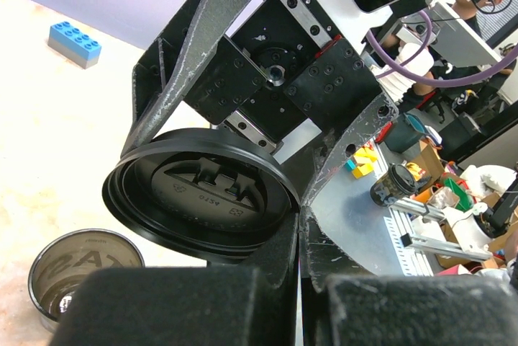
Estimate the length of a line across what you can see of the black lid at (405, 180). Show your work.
Real size: about 8.4 cm
Endpoints: (392, 165), (415, 191)
Size in the image = sqrt((415 - 392)^2 + (191 - 165)^2) = 35 px
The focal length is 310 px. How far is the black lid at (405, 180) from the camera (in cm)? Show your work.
Distance from the camera = focal length * real size / size in the image = 310 * 8.4 / 35 = 74.4 cm
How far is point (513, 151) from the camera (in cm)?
405.3
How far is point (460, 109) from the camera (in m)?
4.827
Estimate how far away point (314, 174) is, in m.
0.188
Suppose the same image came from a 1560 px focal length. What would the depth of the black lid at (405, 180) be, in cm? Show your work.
Distance from the camera = focal length * real size / size in the image = 1560 * 8.4 / 35 = 374.4 cm
